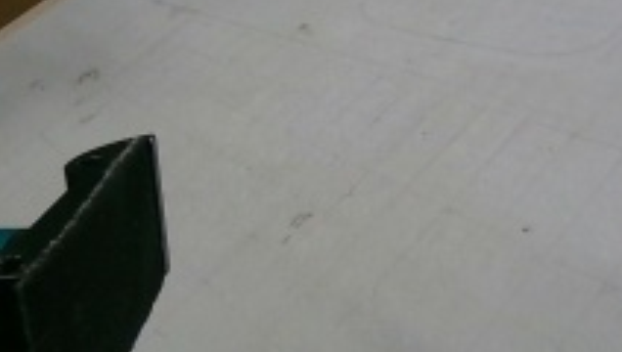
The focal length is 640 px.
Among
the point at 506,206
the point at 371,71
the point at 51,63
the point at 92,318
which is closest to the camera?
the point at 92,318

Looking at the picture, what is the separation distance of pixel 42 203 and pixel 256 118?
11.7cm

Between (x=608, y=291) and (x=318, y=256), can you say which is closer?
(x=608, y=291)

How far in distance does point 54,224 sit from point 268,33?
29.8 centimetres

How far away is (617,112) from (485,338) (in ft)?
0.314

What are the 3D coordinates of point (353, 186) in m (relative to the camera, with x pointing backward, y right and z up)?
(-0.242, 0.016, -0.004)

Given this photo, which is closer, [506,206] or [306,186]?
[506,206]

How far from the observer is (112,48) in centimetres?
43.5

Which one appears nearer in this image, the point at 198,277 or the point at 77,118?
the point at 198,277

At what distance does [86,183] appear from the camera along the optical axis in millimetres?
85

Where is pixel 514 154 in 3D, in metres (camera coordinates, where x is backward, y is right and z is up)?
(-0.221, 0.072, 0.008)

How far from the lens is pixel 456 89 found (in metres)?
0.259

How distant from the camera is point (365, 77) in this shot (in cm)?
29.2

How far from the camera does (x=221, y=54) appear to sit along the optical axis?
36.7cm

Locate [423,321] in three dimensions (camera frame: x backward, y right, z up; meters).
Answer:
(-0.189, 0.033, -0.043)

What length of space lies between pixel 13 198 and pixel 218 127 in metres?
0.120

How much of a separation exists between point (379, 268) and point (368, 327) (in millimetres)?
22

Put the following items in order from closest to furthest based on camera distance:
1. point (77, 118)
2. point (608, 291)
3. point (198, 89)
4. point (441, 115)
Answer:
1. point (608, 291)
2. point (441, 115)
3. point (198, 89)
4. point (77, 118)

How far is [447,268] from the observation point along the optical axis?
199 millimetres

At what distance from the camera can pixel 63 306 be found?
0.074 meters

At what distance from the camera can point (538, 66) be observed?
0.249 meters

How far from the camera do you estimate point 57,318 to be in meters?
0.072

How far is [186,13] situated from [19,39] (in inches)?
7.09
